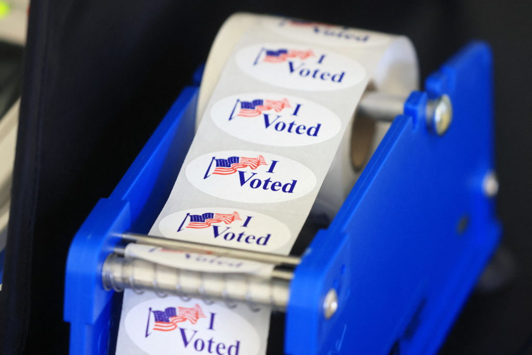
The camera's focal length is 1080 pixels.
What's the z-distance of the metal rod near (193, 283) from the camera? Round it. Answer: 40 cm
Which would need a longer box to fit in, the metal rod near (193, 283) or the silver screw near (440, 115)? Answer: the metal rod
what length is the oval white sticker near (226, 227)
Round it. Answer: 5 cm
